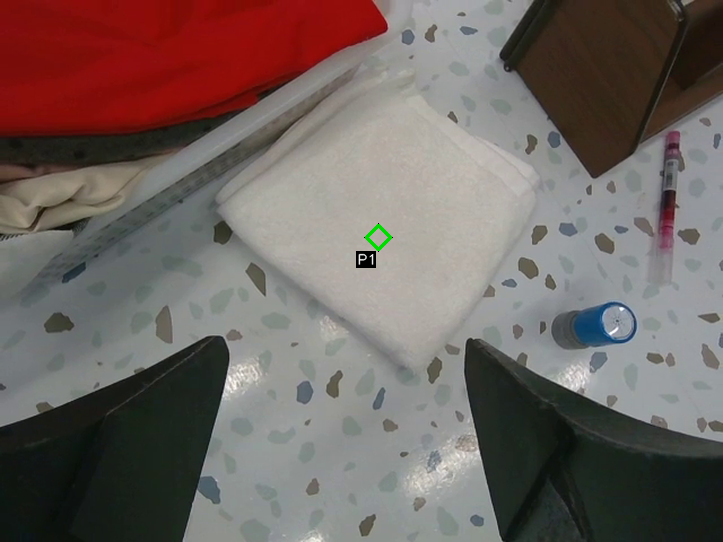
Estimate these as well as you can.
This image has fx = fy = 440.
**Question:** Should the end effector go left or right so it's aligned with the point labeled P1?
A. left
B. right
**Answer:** B

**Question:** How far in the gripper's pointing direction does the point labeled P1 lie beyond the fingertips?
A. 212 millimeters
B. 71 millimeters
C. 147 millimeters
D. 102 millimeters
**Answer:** C

